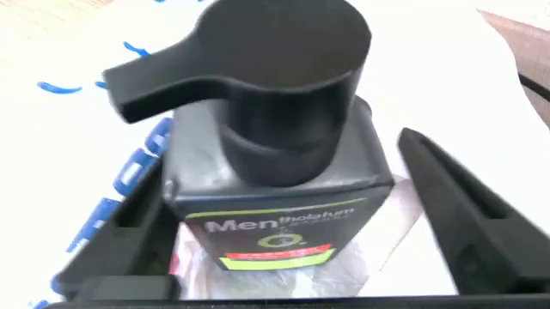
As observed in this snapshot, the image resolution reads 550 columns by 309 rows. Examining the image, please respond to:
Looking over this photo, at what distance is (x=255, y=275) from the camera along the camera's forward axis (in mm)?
139

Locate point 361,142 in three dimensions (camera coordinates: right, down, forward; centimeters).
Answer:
(2.4, -0.3, 7.7)

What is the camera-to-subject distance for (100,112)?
19.3 cm

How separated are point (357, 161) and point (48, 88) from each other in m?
0.233

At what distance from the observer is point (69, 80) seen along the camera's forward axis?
20.8 centimetres

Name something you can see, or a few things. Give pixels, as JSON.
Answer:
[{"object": "dark pump bottle", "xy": [275, 197]}]

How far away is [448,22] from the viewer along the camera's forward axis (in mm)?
224

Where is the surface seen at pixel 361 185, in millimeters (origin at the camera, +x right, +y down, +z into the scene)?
(22, 8, 71)

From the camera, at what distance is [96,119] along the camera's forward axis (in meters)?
0.190

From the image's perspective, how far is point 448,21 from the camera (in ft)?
0.740

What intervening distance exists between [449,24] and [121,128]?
0.260 metres

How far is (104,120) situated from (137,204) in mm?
137

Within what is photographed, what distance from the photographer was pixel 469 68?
189 mm

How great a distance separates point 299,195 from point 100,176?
149mm

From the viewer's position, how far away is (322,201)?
7.3 centimetres
